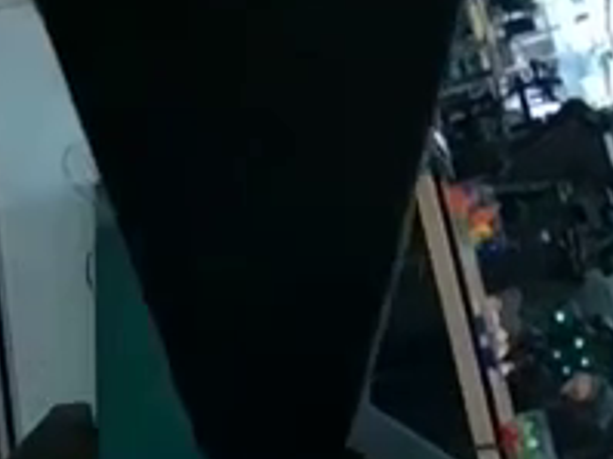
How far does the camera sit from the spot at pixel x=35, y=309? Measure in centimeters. The camera sees the spot at pixel x=35, y=309 at a depth of 46.5 centimeters.
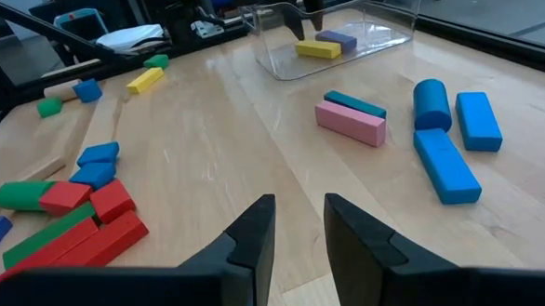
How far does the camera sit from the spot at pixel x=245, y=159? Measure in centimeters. The camera sees the spot at pixel x=245, y=159 at a depth of 31.0 centimeters.
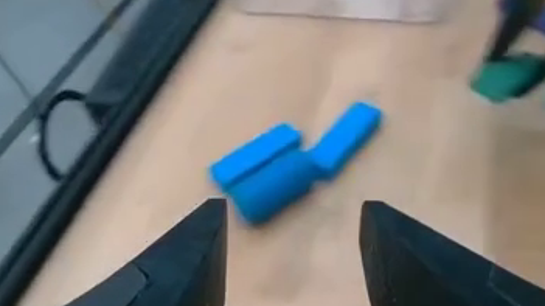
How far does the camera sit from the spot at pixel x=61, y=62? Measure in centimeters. The camera sees the spot at pixel x=61, y=62 at a depth of 204.8 centimeters.
